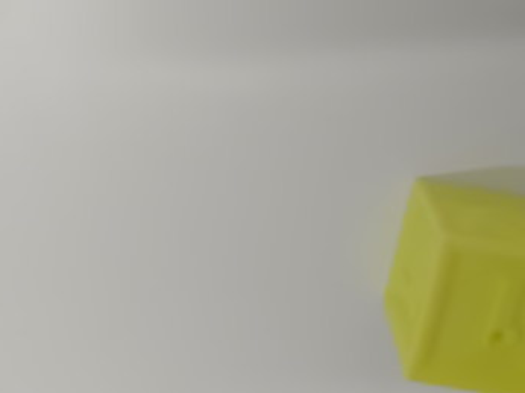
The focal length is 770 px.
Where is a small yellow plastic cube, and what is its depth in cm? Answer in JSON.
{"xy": [495, 275], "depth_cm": 24.2}
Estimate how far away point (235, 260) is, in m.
0.299
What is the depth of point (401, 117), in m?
0.281
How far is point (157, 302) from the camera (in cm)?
30.5
